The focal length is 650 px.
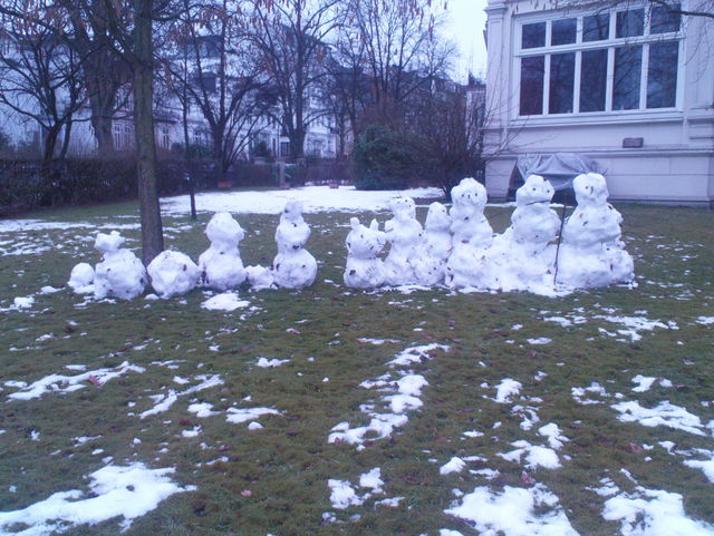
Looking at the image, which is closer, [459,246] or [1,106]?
[459,246]

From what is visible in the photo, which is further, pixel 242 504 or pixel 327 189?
pixel 327 189

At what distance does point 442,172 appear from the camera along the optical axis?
20172 mm

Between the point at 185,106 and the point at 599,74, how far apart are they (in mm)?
12628

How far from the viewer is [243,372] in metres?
5.29

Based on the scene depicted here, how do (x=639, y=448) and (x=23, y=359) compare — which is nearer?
(x=639, y=448)

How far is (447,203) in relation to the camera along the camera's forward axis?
795 inches

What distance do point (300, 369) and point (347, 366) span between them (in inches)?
15.6

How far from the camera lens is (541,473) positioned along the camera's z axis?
3.67 metres

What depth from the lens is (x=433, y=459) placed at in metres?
3.83

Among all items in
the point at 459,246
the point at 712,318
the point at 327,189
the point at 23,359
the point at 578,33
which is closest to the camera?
the point at 23,359

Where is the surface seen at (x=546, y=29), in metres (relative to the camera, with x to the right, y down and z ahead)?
(6.00, -7.58, 20.56)

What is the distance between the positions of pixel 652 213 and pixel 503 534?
51.4 ft

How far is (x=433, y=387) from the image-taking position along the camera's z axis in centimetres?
496

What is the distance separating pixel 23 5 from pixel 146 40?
5.59ft

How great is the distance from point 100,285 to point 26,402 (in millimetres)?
3291

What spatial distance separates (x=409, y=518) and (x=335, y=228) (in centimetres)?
1126

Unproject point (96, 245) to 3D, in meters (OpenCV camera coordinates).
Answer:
(-3.13, -0.27, 7.77)

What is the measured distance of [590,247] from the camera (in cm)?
813

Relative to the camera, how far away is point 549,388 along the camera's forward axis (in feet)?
16.3

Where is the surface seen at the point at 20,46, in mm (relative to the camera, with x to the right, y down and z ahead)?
(-9155, -6042, 17625)

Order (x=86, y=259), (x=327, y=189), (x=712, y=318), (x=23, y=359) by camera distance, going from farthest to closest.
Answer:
(x=327, y=189) > (x=86, y=259) > (x=712, y=318) > (x=23, y=359)

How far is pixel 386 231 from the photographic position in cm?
854
